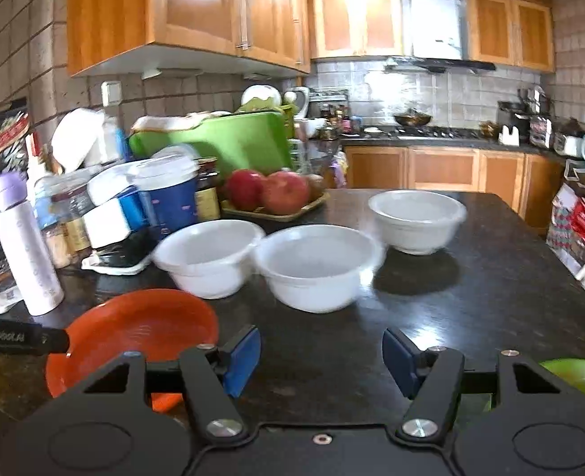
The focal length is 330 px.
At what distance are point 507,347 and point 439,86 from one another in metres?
3.09

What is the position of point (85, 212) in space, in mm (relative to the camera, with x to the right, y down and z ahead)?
(-349, -46, 482)

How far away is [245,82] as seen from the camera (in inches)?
84.72

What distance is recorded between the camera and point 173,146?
667 mm

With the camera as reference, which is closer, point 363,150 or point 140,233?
point 140,233

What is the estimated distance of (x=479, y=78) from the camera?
8.270 feet

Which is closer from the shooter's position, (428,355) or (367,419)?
(428,355)

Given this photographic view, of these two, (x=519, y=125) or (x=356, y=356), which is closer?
(x=356, y=356)

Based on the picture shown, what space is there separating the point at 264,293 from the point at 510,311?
0.911ft

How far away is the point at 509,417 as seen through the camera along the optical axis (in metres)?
0.05

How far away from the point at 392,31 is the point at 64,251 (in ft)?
9.13

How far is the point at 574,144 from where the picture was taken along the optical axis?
63.62 inches

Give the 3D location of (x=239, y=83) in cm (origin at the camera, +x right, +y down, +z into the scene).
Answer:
(-37.3, -103.8, 206.3)

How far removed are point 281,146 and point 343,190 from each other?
170 mm

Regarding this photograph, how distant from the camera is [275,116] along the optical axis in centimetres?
67.2

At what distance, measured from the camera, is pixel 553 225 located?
2.02m

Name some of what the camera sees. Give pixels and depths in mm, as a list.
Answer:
- dark stone counter [473, 270]: 374 mm

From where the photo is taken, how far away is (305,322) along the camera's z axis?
0.33m
